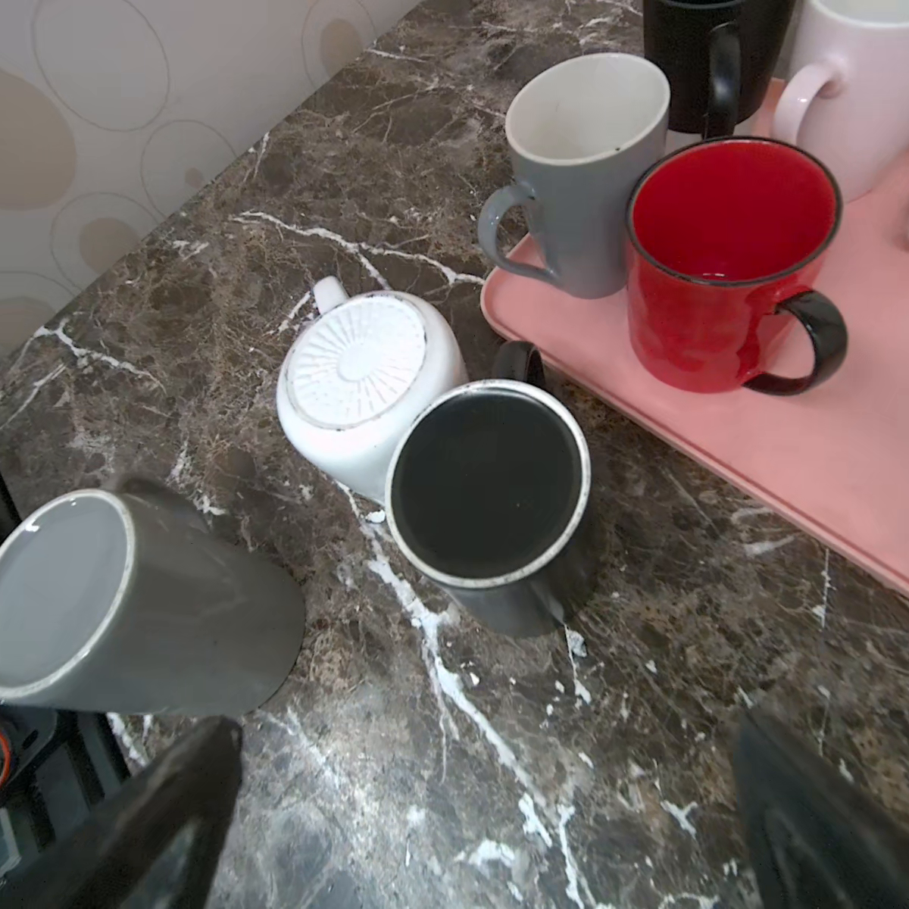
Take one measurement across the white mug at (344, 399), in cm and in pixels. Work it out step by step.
True span: about 8.9 cm
Edges: (305, 457), (416, 296)
Span in the image = sqrt((416 - 305)^2 + (457 - 296)^2) = 196 px
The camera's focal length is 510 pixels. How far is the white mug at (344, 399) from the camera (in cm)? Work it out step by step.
Depth = focal length * true span / span in the image = 510 * 8.9 / 196 = 23.2 cm
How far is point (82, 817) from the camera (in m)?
0.266
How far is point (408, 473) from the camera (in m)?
0.198
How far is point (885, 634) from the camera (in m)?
0.220
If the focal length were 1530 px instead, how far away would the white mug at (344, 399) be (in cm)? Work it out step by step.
Depth = focal length * true span / span in the image = 1530 * 8.9 / 196 = 69.5 cm
